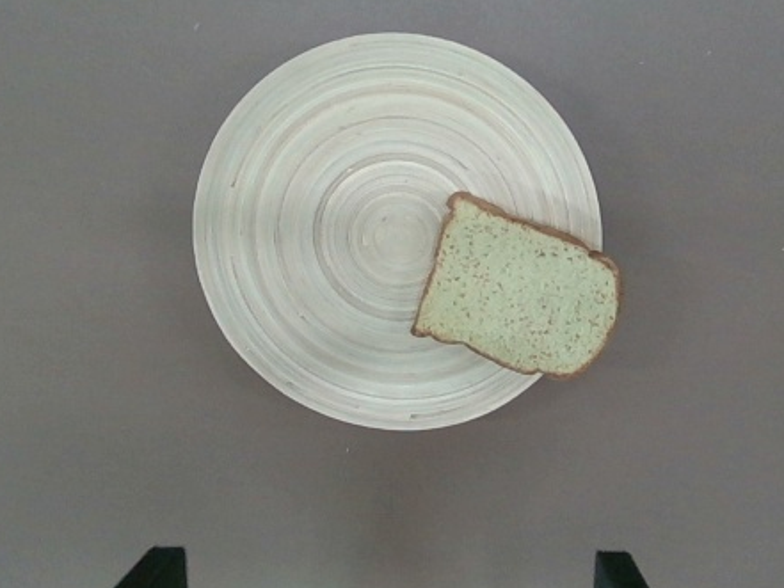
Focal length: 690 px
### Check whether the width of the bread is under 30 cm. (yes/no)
Yes.

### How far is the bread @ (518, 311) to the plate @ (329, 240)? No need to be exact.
15 cm.

